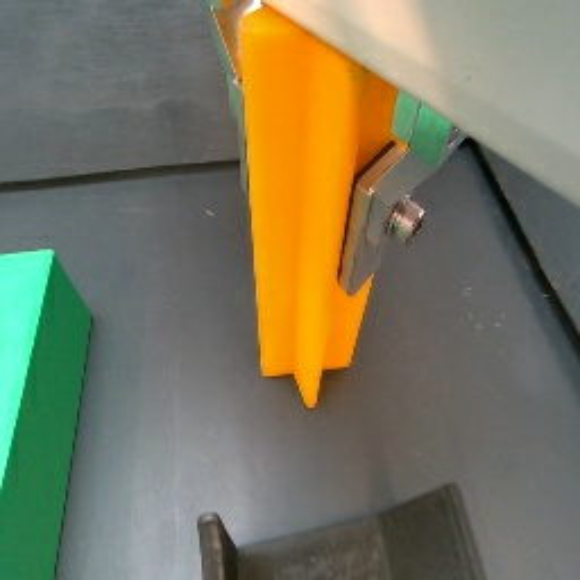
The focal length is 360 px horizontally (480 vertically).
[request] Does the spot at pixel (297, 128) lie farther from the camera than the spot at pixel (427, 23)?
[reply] yep
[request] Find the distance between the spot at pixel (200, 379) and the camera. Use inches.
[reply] about 8.3 inches
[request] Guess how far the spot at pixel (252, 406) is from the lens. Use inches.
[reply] about 8.1 inches
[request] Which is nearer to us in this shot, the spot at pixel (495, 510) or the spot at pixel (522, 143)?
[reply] the spot at pixel (522, 143)
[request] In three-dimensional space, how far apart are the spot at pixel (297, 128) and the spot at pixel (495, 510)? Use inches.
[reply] about 7.0 inches
